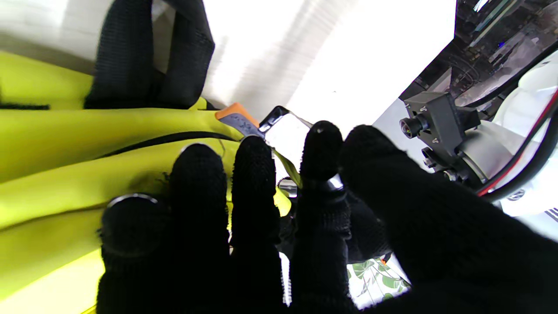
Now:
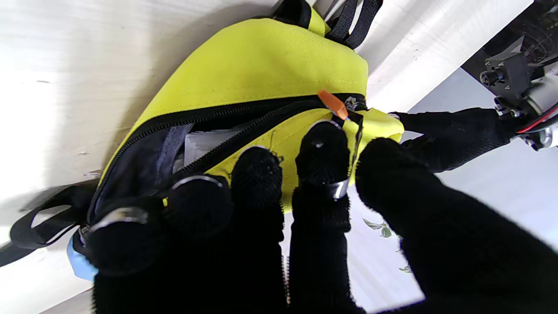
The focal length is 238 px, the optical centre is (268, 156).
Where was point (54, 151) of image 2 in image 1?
out of view
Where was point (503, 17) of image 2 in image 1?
[427, 51]
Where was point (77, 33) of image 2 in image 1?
out of view
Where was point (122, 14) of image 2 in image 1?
out of view
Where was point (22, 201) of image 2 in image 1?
out of view
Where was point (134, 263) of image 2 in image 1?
on the gripper
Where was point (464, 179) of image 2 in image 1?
hidden
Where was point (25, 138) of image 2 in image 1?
out of view
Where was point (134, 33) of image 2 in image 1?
out of view
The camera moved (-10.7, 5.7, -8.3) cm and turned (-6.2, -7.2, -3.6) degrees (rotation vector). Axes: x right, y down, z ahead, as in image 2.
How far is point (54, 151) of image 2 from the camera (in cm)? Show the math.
Match in image 1: out of view, so can't triangulate
Depth by eye: about 14.7 cm
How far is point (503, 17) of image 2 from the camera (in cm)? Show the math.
Match in image 1: (427, 51)
Lens distortion: too large to triangulate
Depth by eye: about 53.8 cm
